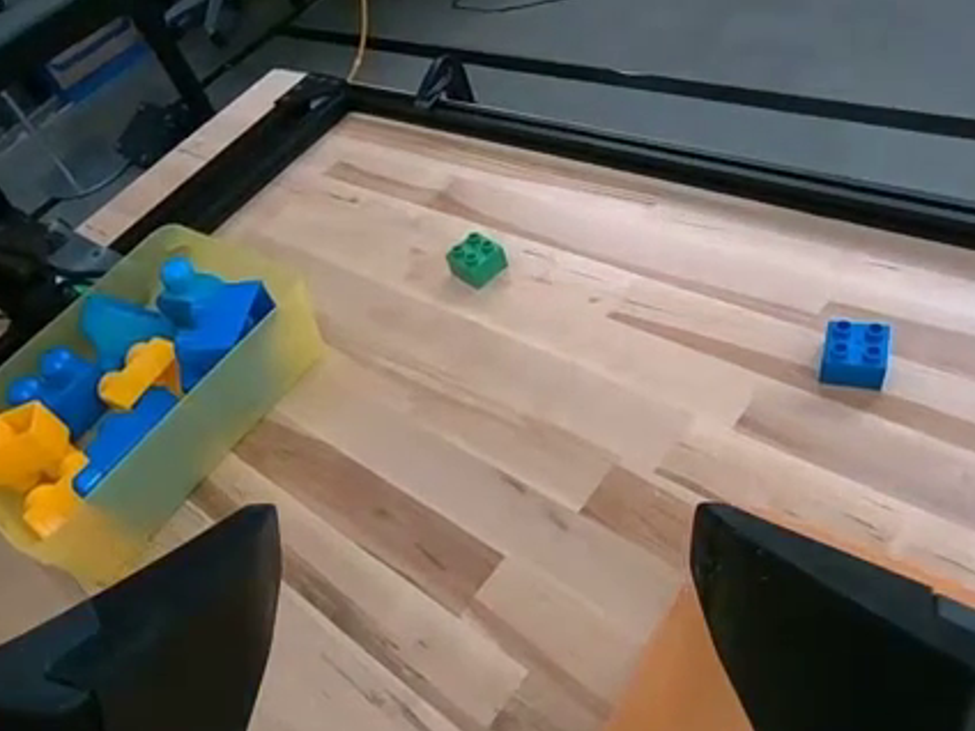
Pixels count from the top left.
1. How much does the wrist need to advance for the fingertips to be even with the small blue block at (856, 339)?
31.2 centimeters
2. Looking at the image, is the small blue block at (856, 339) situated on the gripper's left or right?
Right
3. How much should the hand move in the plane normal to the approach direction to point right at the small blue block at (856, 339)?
23.4 centimeters right and 5.5 centimeters down
